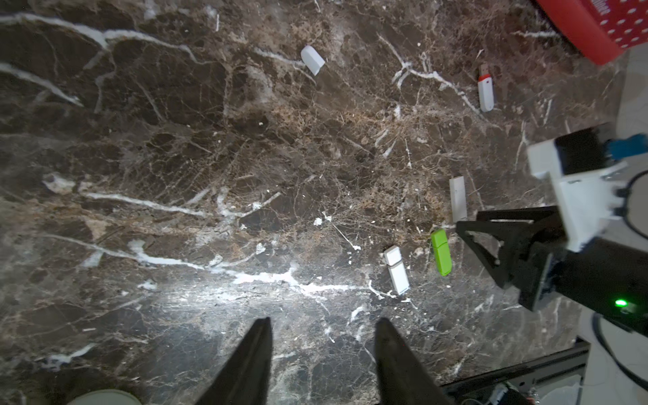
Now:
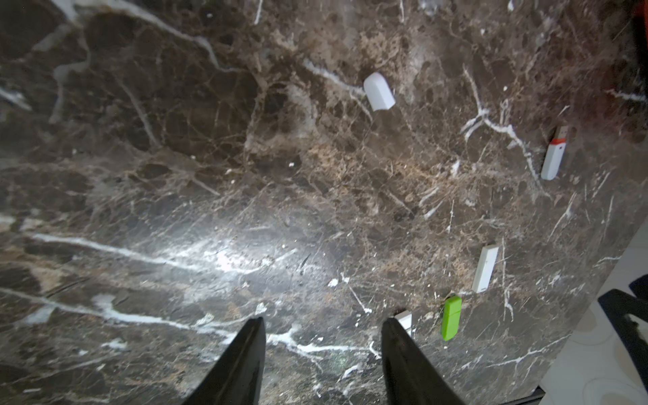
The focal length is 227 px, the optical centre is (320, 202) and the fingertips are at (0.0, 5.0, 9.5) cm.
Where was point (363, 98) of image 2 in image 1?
[304, 67]
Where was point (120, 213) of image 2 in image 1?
[142, 172]
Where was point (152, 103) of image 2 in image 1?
[156, 92]
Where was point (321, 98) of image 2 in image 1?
[273, 72]
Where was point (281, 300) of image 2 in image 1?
[276, 240]
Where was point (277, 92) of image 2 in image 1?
[240, 72]
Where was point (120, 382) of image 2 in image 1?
[155, 322]
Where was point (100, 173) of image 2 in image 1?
[127, 144]
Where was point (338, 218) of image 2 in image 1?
[308, 163]
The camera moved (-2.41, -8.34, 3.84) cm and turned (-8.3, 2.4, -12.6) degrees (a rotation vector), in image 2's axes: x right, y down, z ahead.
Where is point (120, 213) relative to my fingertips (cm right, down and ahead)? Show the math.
Same point in image 1: (142, 172)
Lens distortion: small
With the camera's turn undone = (142, 172) rotated by (8.3, -2.4, 12.6) degrees = (133, 93)
Disparity in y = 93 − 213 = -120 px
Pixels from centre = 93 − 202 = -109 px
Depth = (focal length × move down − pixels from centre × move ahead) / disparity = (227 × (-8.34) − (-109) × 3.84) / (-120) = (-1893.18 − (-418.56)) / (-120) = -1474.62 / (-120) = 12.3 cm
Right of the camera = (x − centre x) × depth / focal length = (120 − 320) × 12.3 / 227 = -10.8 cm
Down from the camera = (y − centre y) × depth / focal length = (213 − 202) × 12.3 / 227 = 0.6 cm
Offset = (right, down, depth) − fingertips = (-10.8, 0.6, 12.3) − (0.0, 5.0, 9.5) = (-10.8, -4.4, 2.8) cm
Would the fingertips close on that exact spot? no
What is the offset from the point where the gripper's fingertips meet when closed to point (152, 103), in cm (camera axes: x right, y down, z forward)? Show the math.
Same point in image 1: (156, 92)
Lens distortion: small
With the camera's turn undone = (156, 92) rotated by (8.3, -2.4, 12.6) degrees = (159, 3)
Disparity in y = 3 − 103 = -100 px
Pixels from centre = 3 − 202 = -199 px
Depth = (focal length × move down − pixels from centre × move ahead) / disparity = (227 × (-8.34) − (-199) × 3.84) / (-100) = (-1893.18 − (-764.16)) / (-100) = -1129.02 / (-100) = 11.3 cm
Right of the camera ≈ -8.4 cm
Down from the camera ≈ -4.6 cm
Offset = (right, down, depth) − fingertips = (-8.4, -4.6, 11.3) − (0.0, 5.0, 9.5) = (-8.4, -9.6, 1.8) cm
Would the fingertips close on that exact spot? no
